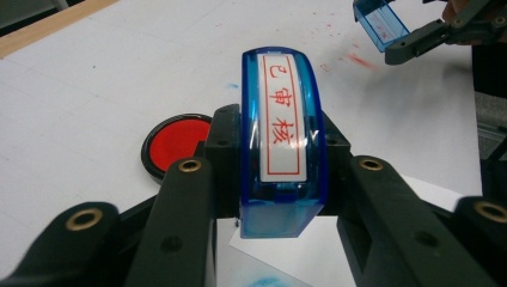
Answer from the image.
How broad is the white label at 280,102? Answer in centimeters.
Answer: ~1.3 cm.
